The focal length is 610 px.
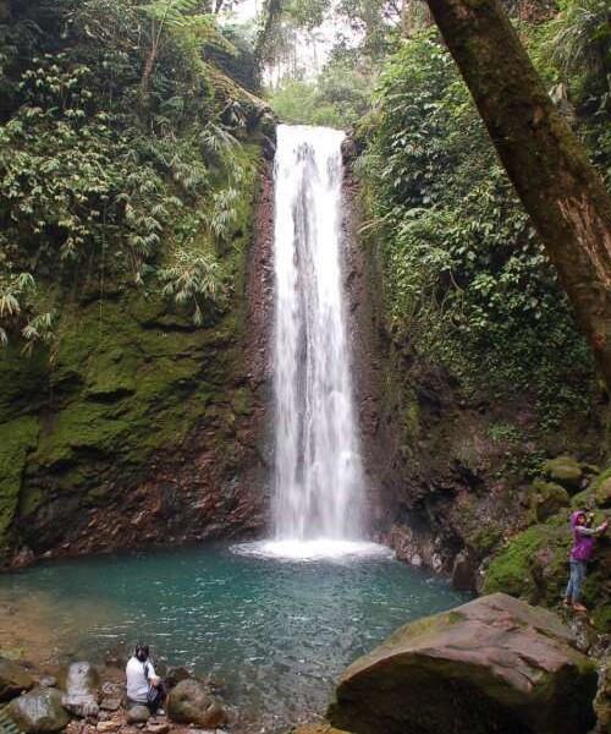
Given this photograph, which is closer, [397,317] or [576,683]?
[576,683]

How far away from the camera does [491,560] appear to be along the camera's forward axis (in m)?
9.54

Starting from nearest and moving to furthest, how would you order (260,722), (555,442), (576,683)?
1. (576,683)
2. (260,722)
3. (555,442)

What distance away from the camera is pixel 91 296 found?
12.8 m

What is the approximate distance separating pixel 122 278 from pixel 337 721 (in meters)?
10.2

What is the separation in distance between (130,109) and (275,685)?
13.2 m

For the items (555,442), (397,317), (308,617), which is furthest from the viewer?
(397,317)

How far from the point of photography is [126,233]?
13.3 m

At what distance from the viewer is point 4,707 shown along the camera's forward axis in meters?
6.00

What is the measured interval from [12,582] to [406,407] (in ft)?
25.4

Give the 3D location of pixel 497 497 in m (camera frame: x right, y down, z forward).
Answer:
(3.23, 2.18, 10.27)

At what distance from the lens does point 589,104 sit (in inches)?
435

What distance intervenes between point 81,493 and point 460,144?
10634 mm

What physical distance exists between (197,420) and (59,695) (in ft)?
24.4

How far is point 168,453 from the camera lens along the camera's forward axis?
12.9 m

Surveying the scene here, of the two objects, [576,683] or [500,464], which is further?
[500,464]

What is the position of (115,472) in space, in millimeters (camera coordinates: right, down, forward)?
(-3836, 2134, 12359)

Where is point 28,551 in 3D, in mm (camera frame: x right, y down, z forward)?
(-5149, 3421, 11391)

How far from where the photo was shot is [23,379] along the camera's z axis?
1173cm

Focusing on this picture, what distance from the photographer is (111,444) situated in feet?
40.1

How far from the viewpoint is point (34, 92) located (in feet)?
44.7

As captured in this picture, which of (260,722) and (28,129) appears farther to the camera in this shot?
(28,129)

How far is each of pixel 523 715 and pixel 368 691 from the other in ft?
3.91
